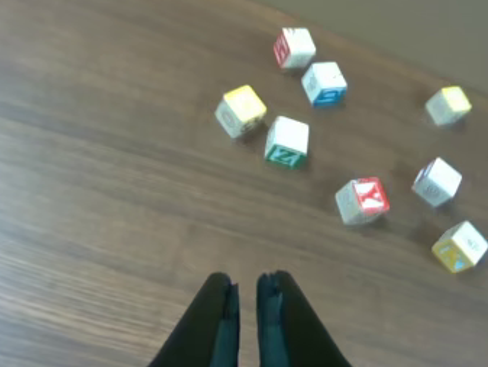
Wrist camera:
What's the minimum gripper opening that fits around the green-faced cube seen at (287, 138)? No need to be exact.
Maybe 3 centimetres.
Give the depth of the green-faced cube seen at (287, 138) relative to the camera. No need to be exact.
About 41 centimetres from the camera.
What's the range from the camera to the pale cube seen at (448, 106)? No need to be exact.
It's about 51 centimetres away.
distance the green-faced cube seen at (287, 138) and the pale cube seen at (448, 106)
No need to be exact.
Approximately 21 centimetres.
